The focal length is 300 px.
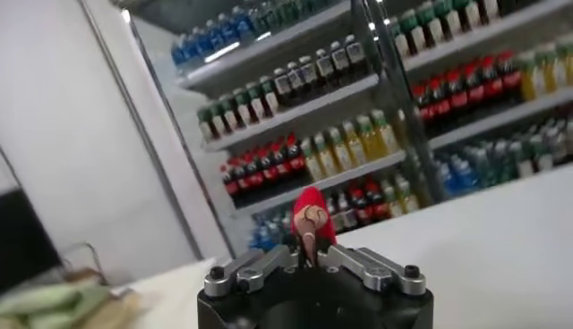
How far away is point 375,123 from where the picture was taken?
1.35 m

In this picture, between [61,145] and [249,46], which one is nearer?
[249,46]

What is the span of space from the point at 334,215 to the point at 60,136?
7.321 ft

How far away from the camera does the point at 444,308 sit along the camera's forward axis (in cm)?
33.2

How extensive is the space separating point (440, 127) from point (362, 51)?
0.48m

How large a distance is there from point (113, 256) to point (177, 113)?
167.0 cm

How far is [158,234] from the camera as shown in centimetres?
230.5

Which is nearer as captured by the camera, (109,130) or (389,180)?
(389,180)

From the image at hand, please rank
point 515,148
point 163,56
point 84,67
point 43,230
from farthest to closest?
point 84,67 > point 163,56 > point 515,148 > point 43,230

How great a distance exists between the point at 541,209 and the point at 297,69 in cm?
110.8

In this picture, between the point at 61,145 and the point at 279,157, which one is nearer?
the point at 279,157

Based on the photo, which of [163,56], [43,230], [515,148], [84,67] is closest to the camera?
[43,230]

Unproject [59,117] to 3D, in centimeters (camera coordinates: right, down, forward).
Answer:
(-175.7, -39.9, 226.1)

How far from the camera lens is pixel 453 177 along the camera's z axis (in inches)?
51.60

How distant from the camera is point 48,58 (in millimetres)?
2199

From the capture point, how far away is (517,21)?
1.15 m

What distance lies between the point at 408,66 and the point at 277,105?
600mm

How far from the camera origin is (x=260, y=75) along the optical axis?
5.394 feet

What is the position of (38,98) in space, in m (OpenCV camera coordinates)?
(-1.918, -0.543, 2.255)

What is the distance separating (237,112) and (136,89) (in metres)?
1.19

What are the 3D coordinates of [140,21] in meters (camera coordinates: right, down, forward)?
(-0.685, -0.693, 1.368)

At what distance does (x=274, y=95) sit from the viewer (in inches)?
54.51

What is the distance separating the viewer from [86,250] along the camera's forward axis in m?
2.42
